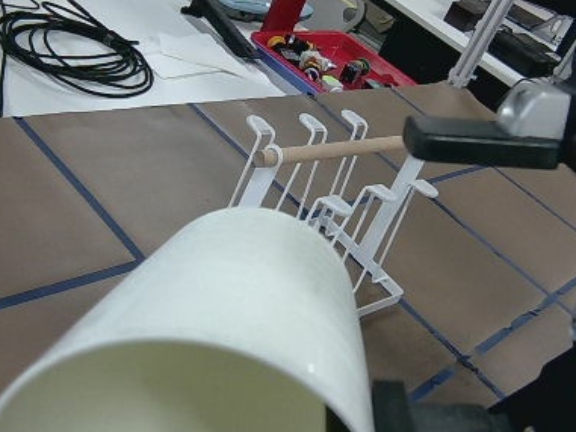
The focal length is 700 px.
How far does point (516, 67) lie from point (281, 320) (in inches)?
79.11

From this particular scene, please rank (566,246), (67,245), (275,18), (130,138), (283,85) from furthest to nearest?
(275,18) → (283,85) → (566,246) → (130,138) → (67,245)

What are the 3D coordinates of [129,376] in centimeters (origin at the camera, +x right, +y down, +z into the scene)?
(-3.5, 3.6, 16.0)

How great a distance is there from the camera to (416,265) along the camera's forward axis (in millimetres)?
828

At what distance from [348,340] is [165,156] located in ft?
2.251

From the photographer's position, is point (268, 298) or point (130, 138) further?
point (130, 138)

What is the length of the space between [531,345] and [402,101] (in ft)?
1.862

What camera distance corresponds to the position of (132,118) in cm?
83.7

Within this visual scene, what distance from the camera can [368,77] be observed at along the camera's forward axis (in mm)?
1441

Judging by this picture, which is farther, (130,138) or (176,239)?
(130,138)

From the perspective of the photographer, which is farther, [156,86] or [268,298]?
[156,86]

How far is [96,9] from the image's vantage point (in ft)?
4.006

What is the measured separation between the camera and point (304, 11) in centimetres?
147.7

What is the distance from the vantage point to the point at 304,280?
0.490 feet

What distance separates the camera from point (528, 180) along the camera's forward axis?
1.174 metres

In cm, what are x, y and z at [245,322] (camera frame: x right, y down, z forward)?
(-0.7, 1.8, 11.7)

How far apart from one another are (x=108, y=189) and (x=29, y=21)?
1.611ft

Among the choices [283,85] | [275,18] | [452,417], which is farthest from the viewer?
[275,18]

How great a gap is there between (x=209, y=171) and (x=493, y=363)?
37.7 cm

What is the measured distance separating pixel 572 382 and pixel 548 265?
2.603 feet

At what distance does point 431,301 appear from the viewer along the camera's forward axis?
78.2 cm

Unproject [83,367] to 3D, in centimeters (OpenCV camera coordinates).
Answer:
(-4.2, 3.1, 15.0)

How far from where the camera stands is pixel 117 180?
2.408 feet
